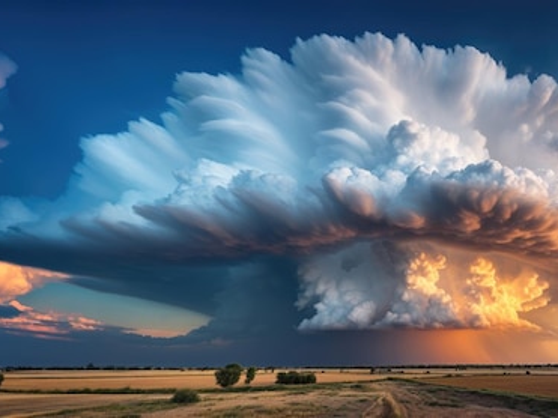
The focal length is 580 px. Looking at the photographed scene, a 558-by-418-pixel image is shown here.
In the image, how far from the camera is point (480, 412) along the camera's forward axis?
54950 mm

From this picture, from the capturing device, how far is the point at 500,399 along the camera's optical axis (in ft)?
243

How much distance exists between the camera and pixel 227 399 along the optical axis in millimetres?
79639

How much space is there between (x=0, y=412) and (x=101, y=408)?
11.2m

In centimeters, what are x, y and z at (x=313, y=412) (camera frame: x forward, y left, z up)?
(5211, -306, -1829)

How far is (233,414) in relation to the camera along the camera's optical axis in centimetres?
5176

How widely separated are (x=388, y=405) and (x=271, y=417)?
1831cm

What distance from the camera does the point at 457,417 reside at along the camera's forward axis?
160ft

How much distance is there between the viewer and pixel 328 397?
7682 cm

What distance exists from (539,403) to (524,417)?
1348cm

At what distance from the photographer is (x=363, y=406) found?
192 feet

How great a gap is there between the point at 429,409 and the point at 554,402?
1511 centimetres

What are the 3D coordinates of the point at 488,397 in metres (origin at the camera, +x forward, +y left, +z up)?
(78.79, -27.86, -25.42)

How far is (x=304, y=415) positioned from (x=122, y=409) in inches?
964

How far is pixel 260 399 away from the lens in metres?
76.6

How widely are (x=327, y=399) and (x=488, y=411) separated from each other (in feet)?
72.6

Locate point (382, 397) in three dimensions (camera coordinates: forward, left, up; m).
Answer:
(73.13, -12.88, -23.71)

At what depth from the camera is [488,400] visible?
74433 mm
